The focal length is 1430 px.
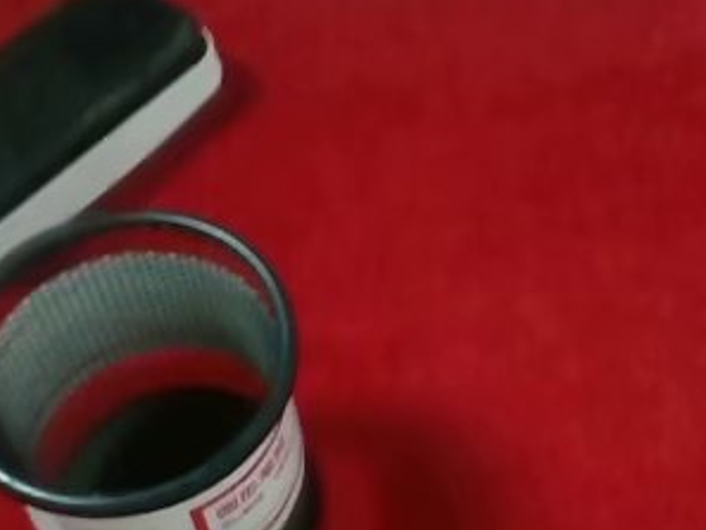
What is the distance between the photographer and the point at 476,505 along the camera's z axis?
0.433m

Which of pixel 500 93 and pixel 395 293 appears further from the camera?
pixel 500 93

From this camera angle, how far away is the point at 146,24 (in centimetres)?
51.6

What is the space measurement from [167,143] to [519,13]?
143mm

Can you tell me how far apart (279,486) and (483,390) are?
0.307 ft

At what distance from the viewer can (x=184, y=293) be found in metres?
0.410

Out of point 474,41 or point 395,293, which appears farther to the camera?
point 474,41

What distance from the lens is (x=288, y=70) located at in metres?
0.542

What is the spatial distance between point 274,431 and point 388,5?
0.242 meters

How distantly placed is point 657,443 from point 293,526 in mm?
116

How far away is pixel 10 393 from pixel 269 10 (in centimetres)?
22.0

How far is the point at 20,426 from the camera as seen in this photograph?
40.2 cm

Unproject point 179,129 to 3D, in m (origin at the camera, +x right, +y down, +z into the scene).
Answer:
(-0.063, -0.049, 0.528)

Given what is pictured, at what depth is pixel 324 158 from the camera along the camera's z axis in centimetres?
51.6

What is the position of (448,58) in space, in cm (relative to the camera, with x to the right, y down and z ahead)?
(3.6, -7.8, 53.9)

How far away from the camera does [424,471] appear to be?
0.441 metres

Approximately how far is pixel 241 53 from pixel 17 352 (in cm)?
19.1

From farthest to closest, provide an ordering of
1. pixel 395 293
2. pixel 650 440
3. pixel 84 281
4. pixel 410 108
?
pixel 410 108
pixel 395 293
pixel 650 440
pixel 84 281

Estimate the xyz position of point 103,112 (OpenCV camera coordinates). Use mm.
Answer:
(-85, -52, 498)

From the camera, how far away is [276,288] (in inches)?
14.63

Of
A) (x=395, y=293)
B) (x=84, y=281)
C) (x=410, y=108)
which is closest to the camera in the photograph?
(x=84, y=281)

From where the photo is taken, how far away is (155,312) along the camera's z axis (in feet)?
1.373

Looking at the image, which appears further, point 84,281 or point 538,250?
point 538,250
